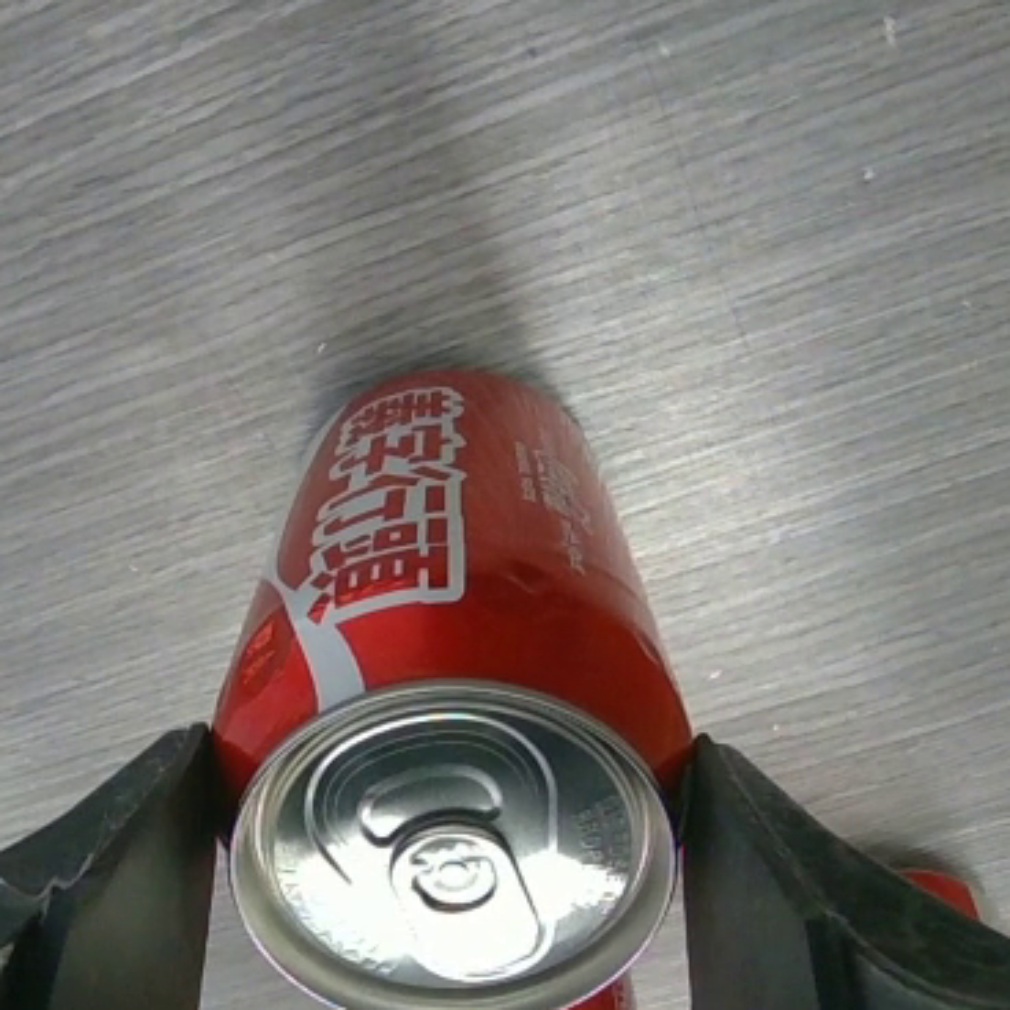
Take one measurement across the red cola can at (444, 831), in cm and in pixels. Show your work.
Physical size ≈ 5.1 cm
Edges: (234, 831), (668, 831)
Size in pixels = 668 − 234 = 434 px
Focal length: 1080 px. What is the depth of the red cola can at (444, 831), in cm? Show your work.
Depth = focal length × physical size ÷ size in pixels = 1080 × 5.1 ÷ 434 = 12.7 cm
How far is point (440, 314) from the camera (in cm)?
20.9
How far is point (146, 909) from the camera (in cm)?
10.5
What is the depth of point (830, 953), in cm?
8.2
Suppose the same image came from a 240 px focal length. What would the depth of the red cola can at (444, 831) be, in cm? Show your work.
Depth = focal length × physical size ÷ size in pixels = 240 × 5.1 ÷ 434 = 2.8 cm
